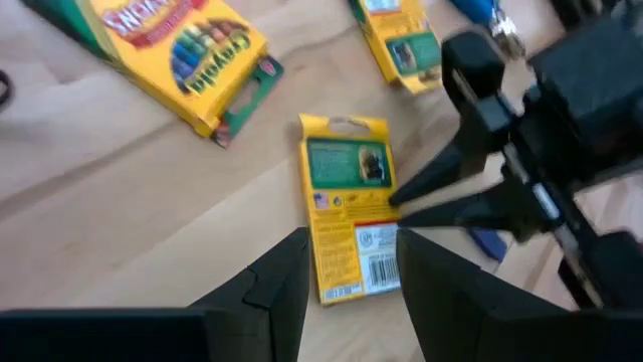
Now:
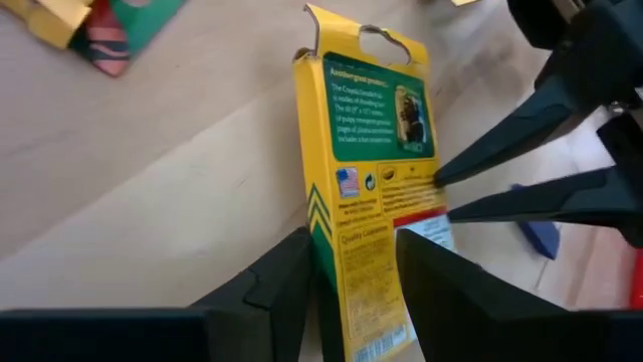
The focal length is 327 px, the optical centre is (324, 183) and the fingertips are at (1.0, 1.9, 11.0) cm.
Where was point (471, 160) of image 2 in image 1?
[409, 189]
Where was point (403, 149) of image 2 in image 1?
[364, 183]
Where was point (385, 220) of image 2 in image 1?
[348, 222]
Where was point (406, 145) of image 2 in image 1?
[366, 181]
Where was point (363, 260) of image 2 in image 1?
[331, 242]
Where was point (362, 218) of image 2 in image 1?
[331, 219]
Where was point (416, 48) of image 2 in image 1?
[376, 124]
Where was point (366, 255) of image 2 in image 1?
[333, 240]
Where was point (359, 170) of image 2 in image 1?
[329, 194]
